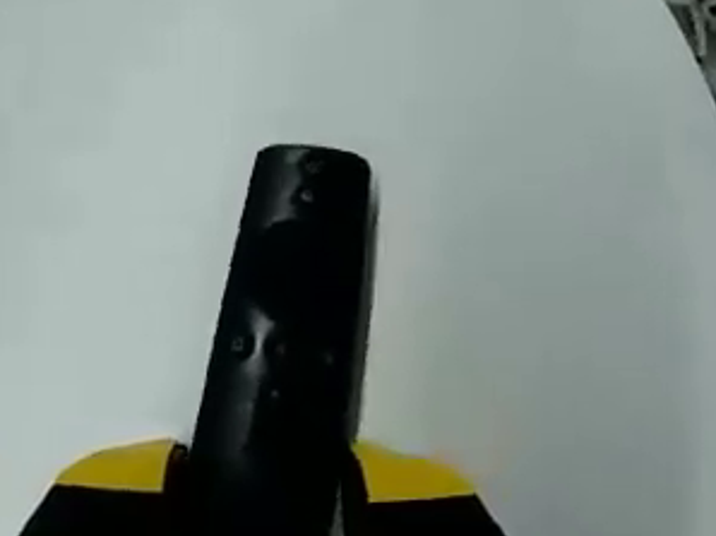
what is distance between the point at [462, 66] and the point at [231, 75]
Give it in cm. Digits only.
9.9
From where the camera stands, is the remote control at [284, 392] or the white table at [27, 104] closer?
remote control
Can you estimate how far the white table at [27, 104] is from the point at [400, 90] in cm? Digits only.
15.3
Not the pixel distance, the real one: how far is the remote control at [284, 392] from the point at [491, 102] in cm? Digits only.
14.5
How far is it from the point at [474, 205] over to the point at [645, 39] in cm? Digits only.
18.6
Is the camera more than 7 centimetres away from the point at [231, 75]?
Yes.
